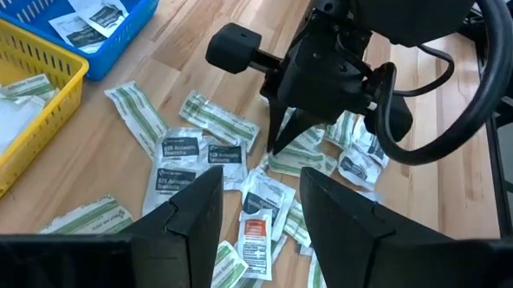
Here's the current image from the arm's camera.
Seen in this image, does the long green-and-white strip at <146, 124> lie right or left of the gripper?
left
Would shifting the yellow bin at <5, 54> to the right be the way to align it with the stationary gripper? Return a boolean.
true
To head to the long green-and-white strip, should the yellow bin at <5, 54> move down or up in the image?
down
